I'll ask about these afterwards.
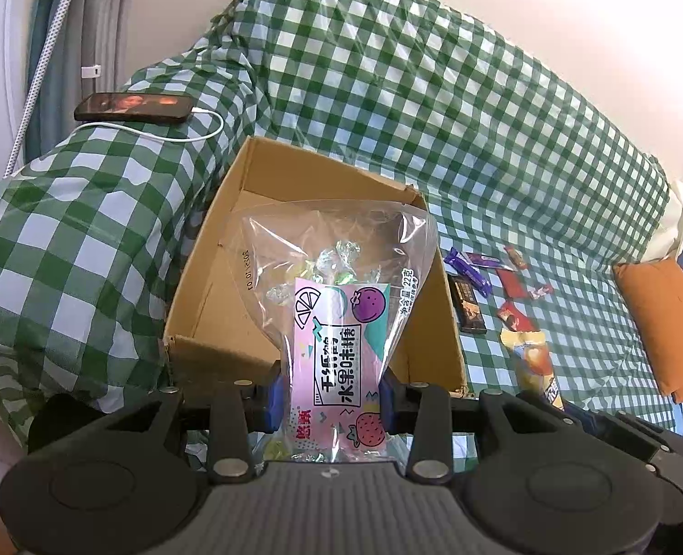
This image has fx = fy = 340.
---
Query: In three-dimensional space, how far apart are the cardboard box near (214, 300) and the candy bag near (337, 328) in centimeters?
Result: 27.7
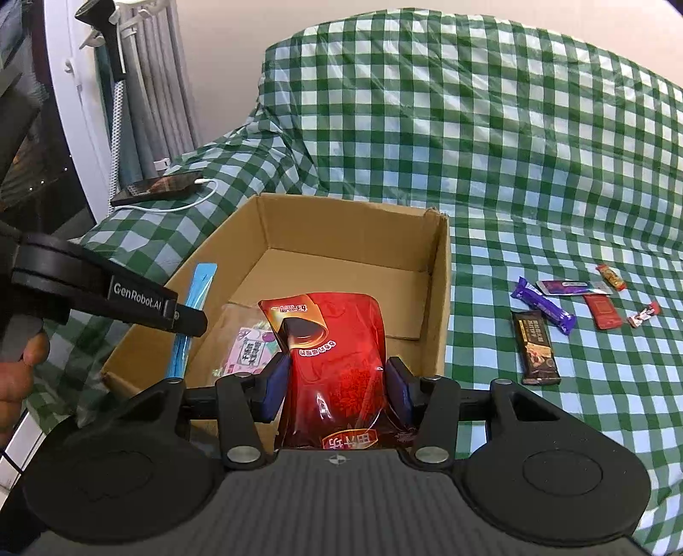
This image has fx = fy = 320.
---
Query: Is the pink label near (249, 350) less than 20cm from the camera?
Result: nope
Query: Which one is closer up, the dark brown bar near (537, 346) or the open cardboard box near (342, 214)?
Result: dark brown bar
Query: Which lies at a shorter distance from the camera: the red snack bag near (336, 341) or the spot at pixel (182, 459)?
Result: spot at pixel (182, 459)
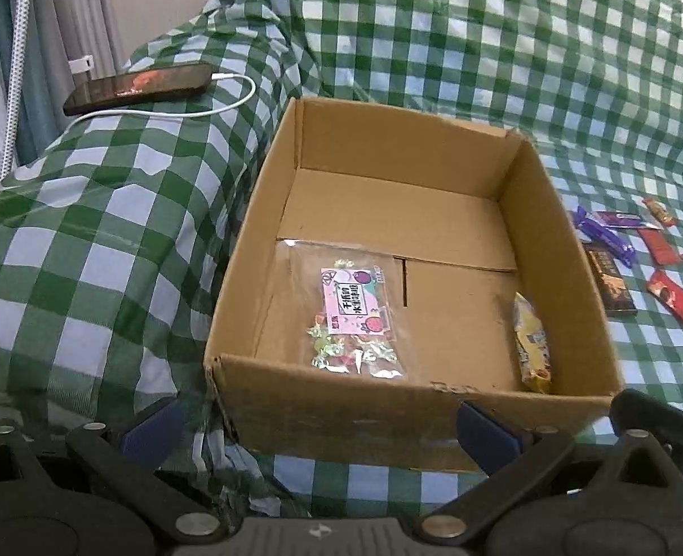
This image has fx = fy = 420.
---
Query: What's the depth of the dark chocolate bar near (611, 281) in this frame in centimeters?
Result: 45.6
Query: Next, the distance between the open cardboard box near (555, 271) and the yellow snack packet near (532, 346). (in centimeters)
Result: 7.5
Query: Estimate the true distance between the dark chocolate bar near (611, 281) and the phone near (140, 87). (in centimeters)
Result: 59.0
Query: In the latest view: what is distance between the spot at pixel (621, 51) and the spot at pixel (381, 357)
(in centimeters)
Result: 71.7
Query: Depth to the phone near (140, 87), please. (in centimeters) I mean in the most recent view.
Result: 36.2
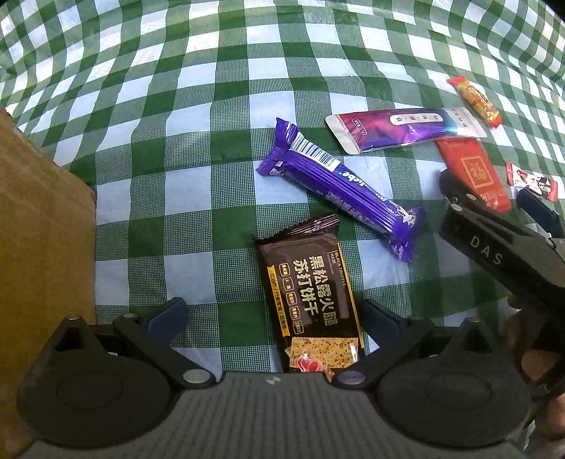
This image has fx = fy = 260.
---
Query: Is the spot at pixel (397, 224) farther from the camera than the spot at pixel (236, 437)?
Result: yep
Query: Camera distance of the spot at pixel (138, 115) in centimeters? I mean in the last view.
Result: 16.1
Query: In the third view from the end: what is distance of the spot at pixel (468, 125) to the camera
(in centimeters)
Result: 52.6
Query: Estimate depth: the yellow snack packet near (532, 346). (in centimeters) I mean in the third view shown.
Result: 34.0
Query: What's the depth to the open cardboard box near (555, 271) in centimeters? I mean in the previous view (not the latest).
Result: 35.4
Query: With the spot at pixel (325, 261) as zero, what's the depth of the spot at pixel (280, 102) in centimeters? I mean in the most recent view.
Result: 3.7
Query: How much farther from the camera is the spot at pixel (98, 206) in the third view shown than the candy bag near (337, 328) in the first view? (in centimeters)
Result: 12.6
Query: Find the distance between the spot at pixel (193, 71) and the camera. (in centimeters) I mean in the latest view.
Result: 17.2
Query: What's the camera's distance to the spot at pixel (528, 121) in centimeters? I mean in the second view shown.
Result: 47.9
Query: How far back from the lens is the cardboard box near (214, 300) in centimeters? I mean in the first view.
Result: 36.9
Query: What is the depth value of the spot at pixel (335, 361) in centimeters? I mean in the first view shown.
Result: 12.9
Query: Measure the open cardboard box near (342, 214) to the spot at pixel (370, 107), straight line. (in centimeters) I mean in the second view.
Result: 29.8
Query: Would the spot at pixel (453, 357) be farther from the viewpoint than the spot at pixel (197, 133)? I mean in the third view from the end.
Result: nope
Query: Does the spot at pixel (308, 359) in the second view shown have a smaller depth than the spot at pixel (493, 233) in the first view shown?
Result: yep
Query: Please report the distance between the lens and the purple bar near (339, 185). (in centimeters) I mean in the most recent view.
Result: 13.4
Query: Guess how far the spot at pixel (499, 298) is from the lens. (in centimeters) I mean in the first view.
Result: 62.9
